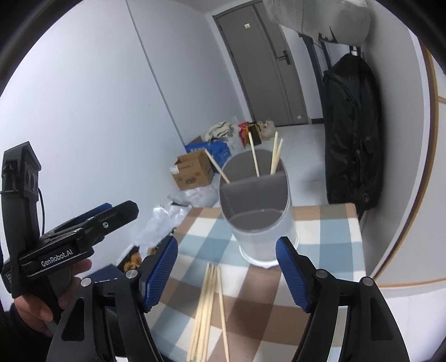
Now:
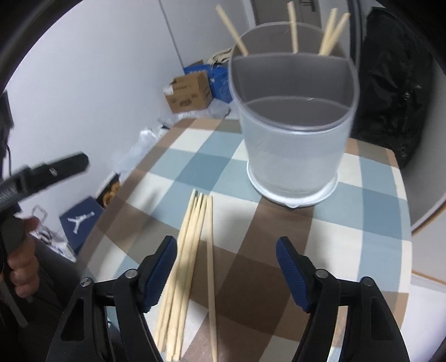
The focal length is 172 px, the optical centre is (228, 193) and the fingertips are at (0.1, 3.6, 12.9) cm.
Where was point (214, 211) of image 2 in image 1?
[221, 274]
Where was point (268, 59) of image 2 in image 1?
[240, 185]
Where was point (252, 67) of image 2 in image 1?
[232, 191]
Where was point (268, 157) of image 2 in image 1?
[249, 245]
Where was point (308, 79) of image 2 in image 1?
[265, 192]
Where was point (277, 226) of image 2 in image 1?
[260, 280]
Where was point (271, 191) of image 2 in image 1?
[254, 260]
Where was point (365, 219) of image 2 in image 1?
[322, 265]
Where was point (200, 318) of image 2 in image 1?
[217, 335]
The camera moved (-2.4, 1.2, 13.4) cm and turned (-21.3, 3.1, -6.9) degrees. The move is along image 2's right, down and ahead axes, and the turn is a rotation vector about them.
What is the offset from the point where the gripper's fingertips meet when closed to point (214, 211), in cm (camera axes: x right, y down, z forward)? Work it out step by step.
Same point in image 1: (221, 274)
Lens distortion: small
Corrected for the turn = (221, 274) rotated by (21.3, -3.1, 6.9) degrees = (207, 203)
Parallax in y = 203 − 211 = -8 px, too small to triangulate
Depth ≈ 20.1 cm
Right of the camera = (x − centre x) × depth ÷ focal length = (214 − 228) × 20.1 ÷ 172 = -1.6 cm
Down from the camera = (y − centre y) × depth ÷ focal length = (211 − 193) × 20.1 ÷ 172 = 2.1 cm
From the fingertips = (right, down, depth) − fingertips = (-1.6, 2.1, 20.1) − (0.1, 3.6, 12.9) = (-1.7, -1.5, 7.2) cm
Between the fingers? no
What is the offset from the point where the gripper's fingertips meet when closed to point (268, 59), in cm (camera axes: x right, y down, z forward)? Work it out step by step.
Same point in image 1: (240, 185)
Lens distortion: too large to triangulate
Depth ≈ 11.7 cm
Right of the camera ≈ 3.6 cm
Down from the camera ≈ -12.2 cm
From the fingertips = (right, down, depth) − fingertips = (3.6, -12.2, 11.7) − (0.1, 3.6, 12.9) = (3.5, -15.8, -1.2) cm
Between the fingers? no
